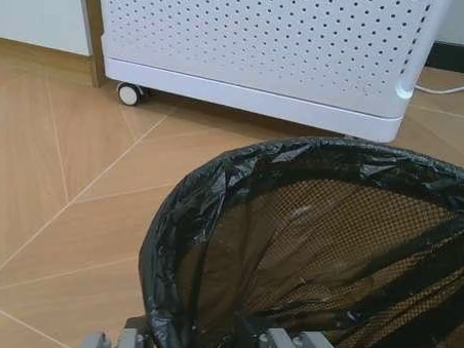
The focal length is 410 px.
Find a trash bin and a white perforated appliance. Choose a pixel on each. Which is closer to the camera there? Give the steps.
Trash bin: pixel (356, 276), depth ≈ 26.5 cm
White perforated appliance: pixel (320, 53), depth ≈ 60.7 cm
Compare the depths: 26.5 < 60.7
Closer to the camera: trash bin
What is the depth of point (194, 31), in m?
0.678
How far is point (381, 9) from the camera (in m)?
0.537
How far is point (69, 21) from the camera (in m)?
0.808
